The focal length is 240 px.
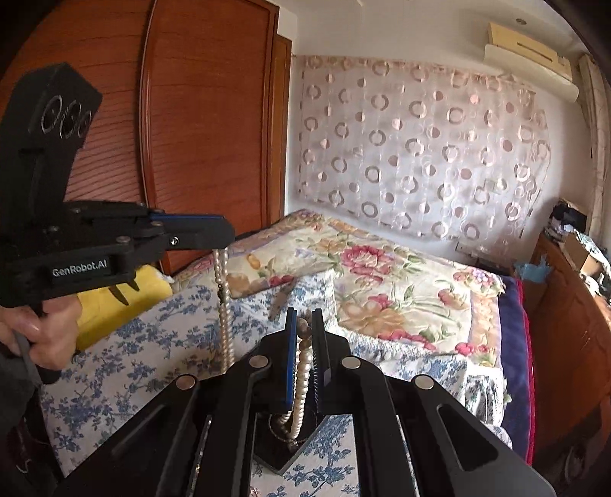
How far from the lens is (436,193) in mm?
1660

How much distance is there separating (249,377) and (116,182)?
0.942 metres

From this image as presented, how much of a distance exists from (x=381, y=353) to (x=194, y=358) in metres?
0.529

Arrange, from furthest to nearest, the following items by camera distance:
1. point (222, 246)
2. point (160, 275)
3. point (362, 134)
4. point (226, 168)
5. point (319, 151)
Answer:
point (319, 151) → point (362, 134) → point (226, 168) → point (160, 275) → point (222, 246)

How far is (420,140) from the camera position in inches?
60.65

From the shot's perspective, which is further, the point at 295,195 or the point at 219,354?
the point at 295,195

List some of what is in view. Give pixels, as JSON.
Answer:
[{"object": "pearl necklace", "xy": [302, 379]}]

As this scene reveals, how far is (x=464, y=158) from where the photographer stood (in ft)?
4.585

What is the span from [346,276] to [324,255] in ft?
0.644

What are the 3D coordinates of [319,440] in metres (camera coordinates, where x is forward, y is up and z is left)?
(0.226, -0.226, -0.019)

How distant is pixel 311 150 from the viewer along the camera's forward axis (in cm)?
208.5

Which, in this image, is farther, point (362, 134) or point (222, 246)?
point (362, 134)

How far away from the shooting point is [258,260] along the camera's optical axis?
101.6 centimetres

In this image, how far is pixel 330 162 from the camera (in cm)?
203.8

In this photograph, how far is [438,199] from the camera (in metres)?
1.667

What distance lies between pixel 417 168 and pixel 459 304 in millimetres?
1249

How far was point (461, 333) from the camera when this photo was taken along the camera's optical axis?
2.337 feet

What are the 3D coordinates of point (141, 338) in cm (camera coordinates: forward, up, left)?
(33.7, -14.7, 29.8)
